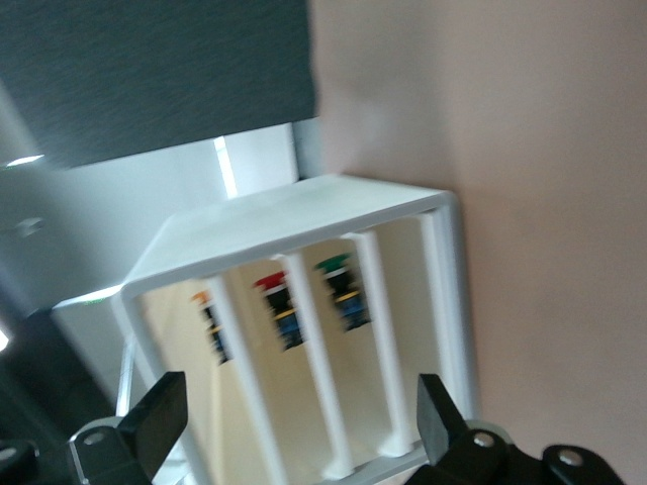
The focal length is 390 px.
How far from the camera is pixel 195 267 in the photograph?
30.2 centimetres

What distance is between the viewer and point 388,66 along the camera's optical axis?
0.416 metres

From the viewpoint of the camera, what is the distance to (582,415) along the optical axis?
27.4cm

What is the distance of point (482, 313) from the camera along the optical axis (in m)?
0.365

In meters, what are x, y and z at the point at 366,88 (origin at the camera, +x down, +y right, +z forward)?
(-0.199, 0.050, 0.490)

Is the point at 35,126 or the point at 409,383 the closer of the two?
the point at 409,383

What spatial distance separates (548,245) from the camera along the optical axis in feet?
0.871

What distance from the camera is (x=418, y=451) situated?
1.375ft

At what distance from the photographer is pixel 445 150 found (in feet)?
1.165

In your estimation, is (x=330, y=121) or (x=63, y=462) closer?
(x=63, y=462)

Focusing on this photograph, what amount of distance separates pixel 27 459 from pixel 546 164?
28.4 centimetres

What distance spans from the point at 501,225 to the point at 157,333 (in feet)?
0.967

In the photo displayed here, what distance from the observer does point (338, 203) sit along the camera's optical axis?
0.399 meters

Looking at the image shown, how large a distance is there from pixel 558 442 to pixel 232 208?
438 mm

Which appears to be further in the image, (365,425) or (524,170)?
(365,425)

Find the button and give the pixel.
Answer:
[212,329]

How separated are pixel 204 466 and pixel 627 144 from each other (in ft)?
1.344

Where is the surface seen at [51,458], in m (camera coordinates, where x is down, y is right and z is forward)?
(0.058, -0.075, 0.106)
